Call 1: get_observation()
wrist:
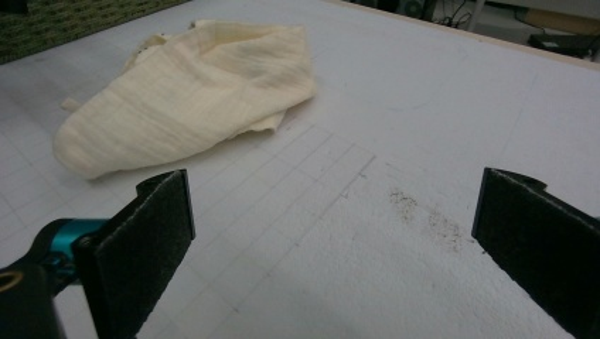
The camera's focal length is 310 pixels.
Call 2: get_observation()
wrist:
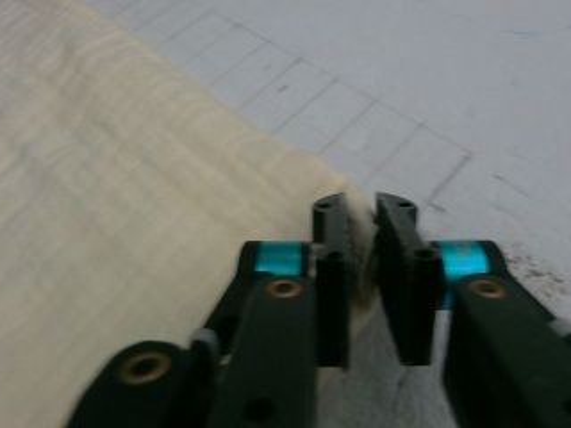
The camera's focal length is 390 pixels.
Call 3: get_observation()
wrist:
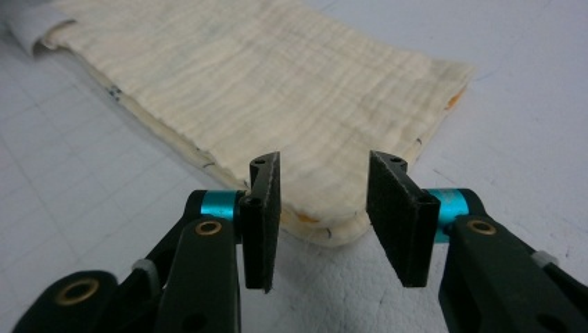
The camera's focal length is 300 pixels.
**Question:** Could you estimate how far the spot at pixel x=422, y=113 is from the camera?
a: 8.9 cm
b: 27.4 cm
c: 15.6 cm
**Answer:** c

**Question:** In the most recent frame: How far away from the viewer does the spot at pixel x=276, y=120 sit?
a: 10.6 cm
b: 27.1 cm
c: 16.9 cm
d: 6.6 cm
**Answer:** c

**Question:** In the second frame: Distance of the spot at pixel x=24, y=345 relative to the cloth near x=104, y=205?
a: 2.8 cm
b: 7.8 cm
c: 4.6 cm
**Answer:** c

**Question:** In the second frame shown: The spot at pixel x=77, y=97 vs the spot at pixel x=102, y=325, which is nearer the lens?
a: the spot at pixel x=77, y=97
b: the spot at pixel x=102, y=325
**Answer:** b

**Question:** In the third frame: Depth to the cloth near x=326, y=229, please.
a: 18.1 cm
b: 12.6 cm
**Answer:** b

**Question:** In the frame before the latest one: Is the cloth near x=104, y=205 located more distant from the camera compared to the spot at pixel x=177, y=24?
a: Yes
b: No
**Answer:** b

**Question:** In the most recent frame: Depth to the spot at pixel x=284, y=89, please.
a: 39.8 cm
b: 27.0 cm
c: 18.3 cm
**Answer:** c

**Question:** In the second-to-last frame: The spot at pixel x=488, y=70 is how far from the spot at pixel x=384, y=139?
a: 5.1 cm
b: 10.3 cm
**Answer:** a

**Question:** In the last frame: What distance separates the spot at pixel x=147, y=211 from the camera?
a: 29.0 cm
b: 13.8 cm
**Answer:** b

